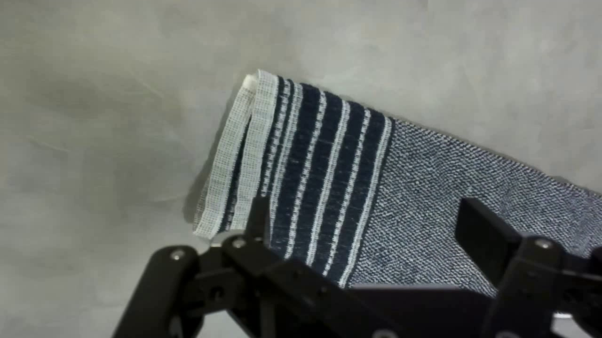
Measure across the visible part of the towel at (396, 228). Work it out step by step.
Actual span ≈ 13.6 cm
Opposite edges: (377, 283), (432, 130)
Apparent span = √((432 - 377)² + (283 - 130)²) = 163 px
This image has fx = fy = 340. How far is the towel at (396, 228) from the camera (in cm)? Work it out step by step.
Depth = focal length × actual span / apparent span = 340 × 13.6 / 163 = 28.4 cm
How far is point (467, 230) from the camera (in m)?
0.151
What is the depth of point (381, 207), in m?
0.278
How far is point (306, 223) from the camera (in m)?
0.263
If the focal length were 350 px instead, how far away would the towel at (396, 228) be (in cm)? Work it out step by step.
Depth = focal length × actual span / apparent span = 350 × 13.6 / 163 = 29.2 cm
